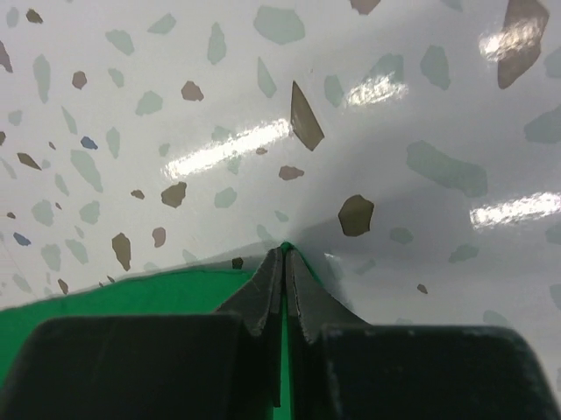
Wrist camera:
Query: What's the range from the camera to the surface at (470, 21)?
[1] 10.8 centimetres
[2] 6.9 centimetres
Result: [1] 10.8 centimetres
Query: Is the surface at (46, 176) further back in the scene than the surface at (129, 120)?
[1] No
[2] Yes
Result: [2] Yes
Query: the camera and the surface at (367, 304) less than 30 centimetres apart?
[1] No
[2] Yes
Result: [2] Yes
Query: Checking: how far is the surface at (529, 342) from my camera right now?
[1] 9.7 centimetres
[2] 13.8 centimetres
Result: [2] 13.8 centimetres
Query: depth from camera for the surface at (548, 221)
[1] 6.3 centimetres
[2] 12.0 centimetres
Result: [2] 12.0 centimetres
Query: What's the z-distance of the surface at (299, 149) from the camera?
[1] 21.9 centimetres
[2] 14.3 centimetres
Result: [2] 14.3 centimetres
